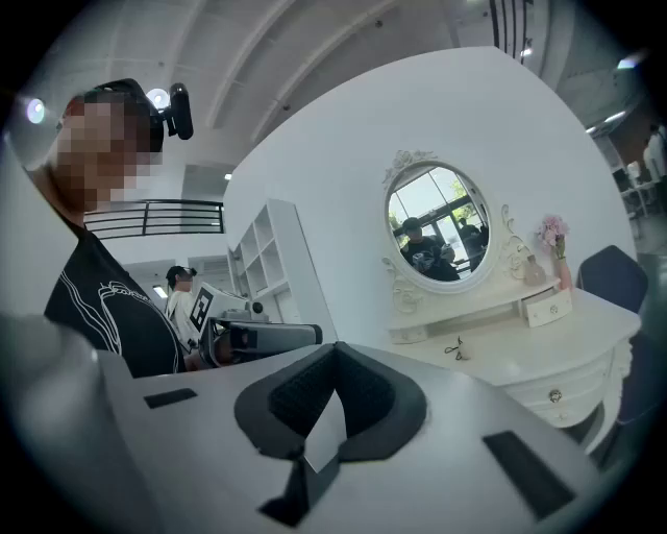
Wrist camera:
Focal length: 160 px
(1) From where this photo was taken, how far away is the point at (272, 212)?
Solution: roughly 105.5 centimetres
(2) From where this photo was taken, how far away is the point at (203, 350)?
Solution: roughly 13.6 centimetres
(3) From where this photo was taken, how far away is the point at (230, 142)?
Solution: roughly 287.6 centimetres
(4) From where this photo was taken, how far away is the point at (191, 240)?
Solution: roughly 221.7 centimetres
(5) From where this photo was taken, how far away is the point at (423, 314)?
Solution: roughly 68.9 centimetres
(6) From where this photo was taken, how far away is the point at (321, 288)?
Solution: roughly 114.7 centimetres
